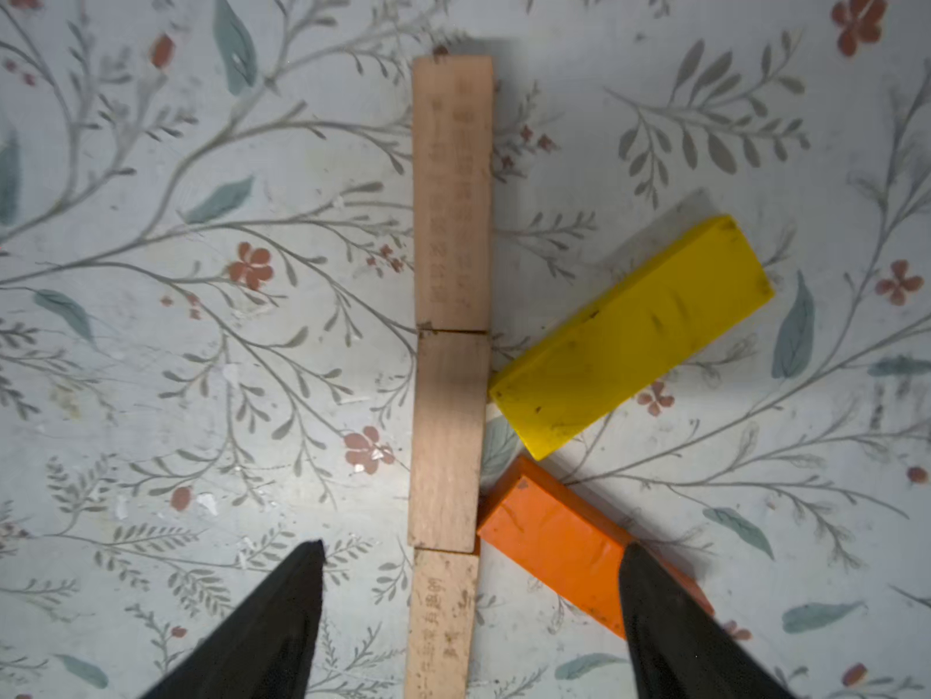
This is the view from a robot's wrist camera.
### Would a small rightward shift of the gripper, as seen by the wrist camera, take it toward or away from the yellow painted block at pixel x=628, y=338?
Toward.

### Bucketing x into two bins where bin 0 is the left half, which does the yellow painted block at pixel x=628, y=338 fall in, column 0 or column 1?
Column 1.

